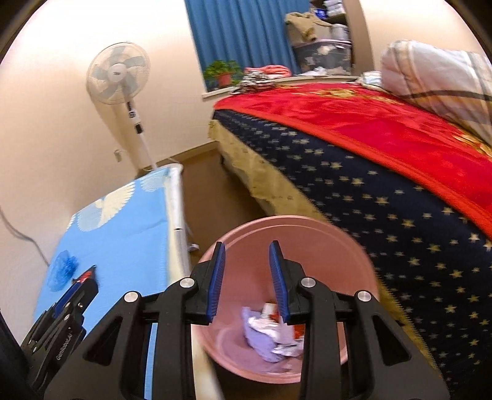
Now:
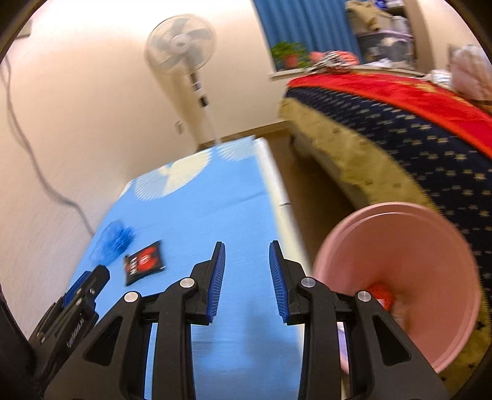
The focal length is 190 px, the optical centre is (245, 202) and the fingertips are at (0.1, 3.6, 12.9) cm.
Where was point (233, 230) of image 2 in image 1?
[142, 253]
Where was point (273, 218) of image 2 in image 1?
[167, 242]
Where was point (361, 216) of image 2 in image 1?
[243, 230]
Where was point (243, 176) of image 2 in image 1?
[153, 206]
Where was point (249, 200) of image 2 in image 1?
[155, 227]
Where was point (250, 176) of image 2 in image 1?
[158, 206]
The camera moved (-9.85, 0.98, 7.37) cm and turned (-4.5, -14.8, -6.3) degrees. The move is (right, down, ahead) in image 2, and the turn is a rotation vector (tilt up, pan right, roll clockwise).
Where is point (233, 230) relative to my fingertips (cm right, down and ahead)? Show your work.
In image 1: (142, 253)
Lens distortion: too large to triangulate
Depth ≈ 26.9 cm
Right of the camera = (x − centre x) × depth ÷ focal length = (233 − 245) × 26.9 ÷ 190 = -1.7 cm
Down from the camera = (y − centre y) × depth ÷ focal length = (230 − 202) × 26.9 ÷ 190 = 4.0 cm
From the fingertips = (right, down, depth) − fingertips = (-1.7, 4.0, 26.9) − (0.1, 3.6, 12.9) = (-1.8, 0.4, 14.0) cm
Between the fingers? no
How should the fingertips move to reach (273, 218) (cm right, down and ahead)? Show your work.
In image 1: (167, 242)
Lens distortion: too large to triangulate
Depth ≈ 26.1 cm
Right of the camera = (x − centre x) × depth ÷ focal length = (273 − 245) × 26.1 ÷ 190 = 3.8 cm
Down from the camera = (y − centre y) × depth ÷ focal length = (218 − 202) × 26.1 ÷ 190 = 2.2 cm
From the fingertips = (right, down, depth) − fingertips = (3.8, 2.2, 26.1) − (0.1, 3.6, 12.9) = (3.7, -1.4, 13.2) cm
Between the fingers? no
